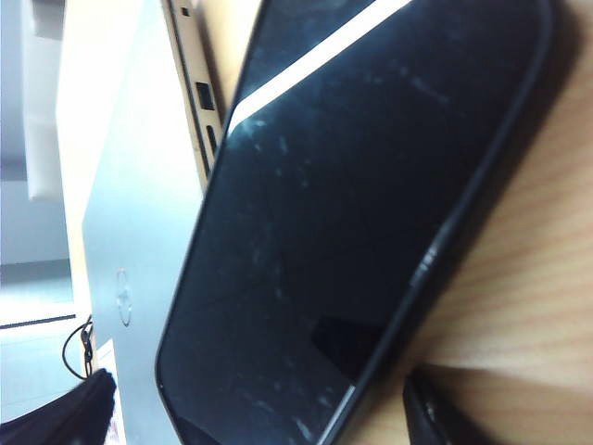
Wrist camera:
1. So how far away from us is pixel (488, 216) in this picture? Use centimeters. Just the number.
7.9
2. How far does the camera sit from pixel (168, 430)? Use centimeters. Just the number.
19.6
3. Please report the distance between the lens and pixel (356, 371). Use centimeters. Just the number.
9.3
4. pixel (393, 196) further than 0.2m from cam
No.
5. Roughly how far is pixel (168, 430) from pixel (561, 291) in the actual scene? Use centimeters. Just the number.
18.4
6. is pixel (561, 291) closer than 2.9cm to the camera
No.
